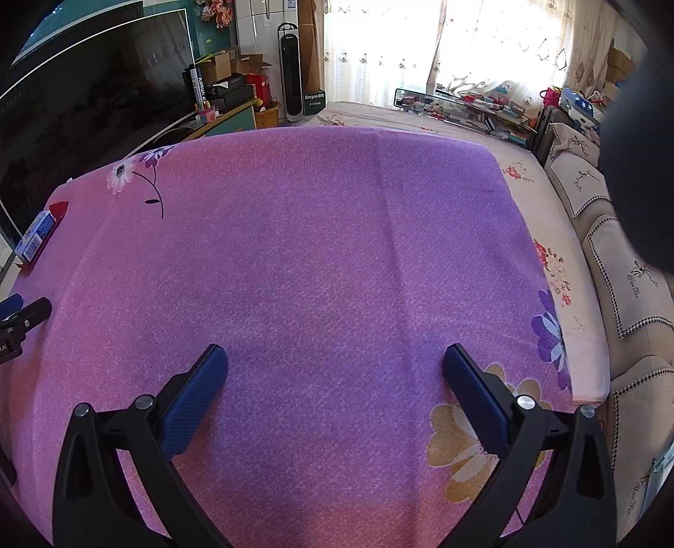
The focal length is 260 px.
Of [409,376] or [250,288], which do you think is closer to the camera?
[409,376]

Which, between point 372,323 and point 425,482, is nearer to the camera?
point 425,482

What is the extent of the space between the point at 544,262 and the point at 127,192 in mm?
1247

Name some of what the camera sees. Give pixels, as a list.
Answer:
- tissue pack [36, 236]
- sofa [611, 270]

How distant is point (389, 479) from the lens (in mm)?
79

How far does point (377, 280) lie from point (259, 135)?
6.62 inches

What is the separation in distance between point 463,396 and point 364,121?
188.3 centimetres

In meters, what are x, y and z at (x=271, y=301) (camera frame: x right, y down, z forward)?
(-0.031, 0.013, 0.127)

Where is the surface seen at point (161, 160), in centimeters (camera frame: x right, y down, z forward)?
(-17.4, -11.6, 19.9)

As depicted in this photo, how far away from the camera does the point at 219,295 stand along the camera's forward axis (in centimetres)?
12.9

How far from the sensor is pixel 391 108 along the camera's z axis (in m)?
1.880

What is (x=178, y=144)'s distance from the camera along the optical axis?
20.5 centimetres

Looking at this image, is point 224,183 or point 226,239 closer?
point 226,239

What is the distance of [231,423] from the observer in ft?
0.301

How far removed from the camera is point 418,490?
0.074 m

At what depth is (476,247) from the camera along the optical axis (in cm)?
14.6

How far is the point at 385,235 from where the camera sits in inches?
5.94

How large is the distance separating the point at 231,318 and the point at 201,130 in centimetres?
157.5
